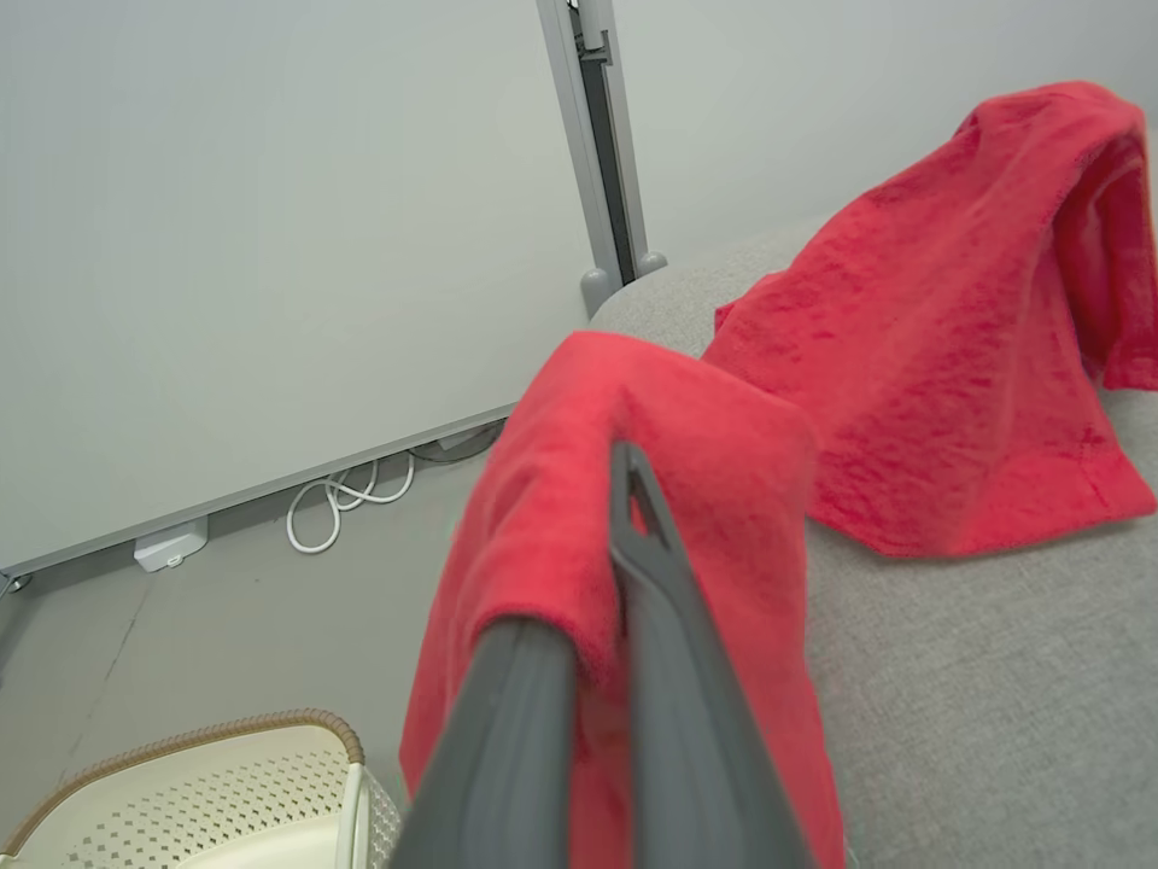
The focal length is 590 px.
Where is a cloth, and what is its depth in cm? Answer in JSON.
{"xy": [968, 297], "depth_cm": 18.3}
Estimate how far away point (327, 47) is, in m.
0.57
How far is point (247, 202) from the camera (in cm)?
63.1
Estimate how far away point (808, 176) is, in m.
0.77
